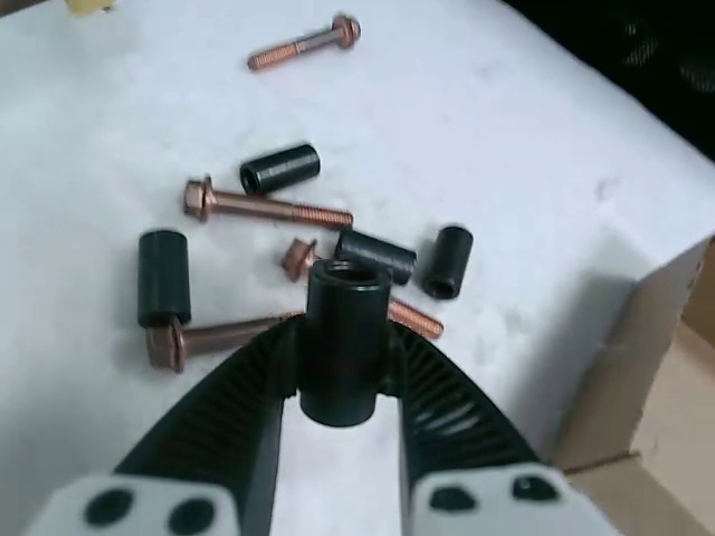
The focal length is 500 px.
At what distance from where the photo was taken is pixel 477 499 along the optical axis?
76mm

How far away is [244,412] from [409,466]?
3.3 centimetres

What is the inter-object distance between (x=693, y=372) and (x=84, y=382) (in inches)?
10.60

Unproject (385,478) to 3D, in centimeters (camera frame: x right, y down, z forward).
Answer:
(0.6, 7.5, 18.1)

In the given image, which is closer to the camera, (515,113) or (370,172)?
(370,172)

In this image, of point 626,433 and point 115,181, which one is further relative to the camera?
point 115,181

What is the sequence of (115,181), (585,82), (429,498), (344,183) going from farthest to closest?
1. (585,82)
2. (344,183)
3. (115,181)
4. (429,498)

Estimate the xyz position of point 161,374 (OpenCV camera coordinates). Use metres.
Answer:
(-0.071, 0.037, 0.174)

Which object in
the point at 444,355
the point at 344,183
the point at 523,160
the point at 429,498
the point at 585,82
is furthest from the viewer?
the point at 585,82

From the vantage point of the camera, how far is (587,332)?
246 mm

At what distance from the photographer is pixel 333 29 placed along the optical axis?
286 mm

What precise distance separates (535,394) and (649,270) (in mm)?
120

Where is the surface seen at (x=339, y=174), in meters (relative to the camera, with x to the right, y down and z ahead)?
(-0.015, -0.046, 0.248)

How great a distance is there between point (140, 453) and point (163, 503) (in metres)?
0.014

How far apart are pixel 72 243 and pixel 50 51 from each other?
0.106m

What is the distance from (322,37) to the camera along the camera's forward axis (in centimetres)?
28.0

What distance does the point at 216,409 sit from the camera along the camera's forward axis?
0.097 metres

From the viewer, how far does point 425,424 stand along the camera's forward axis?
9.4 centimetres

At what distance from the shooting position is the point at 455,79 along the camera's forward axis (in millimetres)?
320

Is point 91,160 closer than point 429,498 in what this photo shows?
No

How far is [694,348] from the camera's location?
0.260 metres

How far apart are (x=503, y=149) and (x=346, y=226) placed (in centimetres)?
12.6

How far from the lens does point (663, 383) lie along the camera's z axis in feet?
0.795
